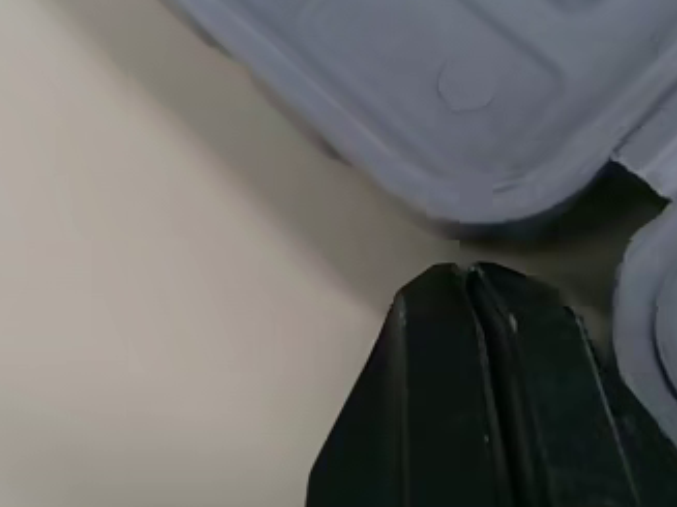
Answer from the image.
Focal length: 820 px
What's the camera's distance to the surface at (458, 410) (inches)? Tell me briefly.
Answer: 2.7 inches.
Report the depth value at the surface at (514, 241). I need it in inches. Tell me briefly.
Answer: 4.0 inches or so.
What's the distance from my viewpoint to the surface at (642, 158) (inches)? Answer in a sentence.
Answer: The surface at (642, 158) sits about 3.2 inches away.
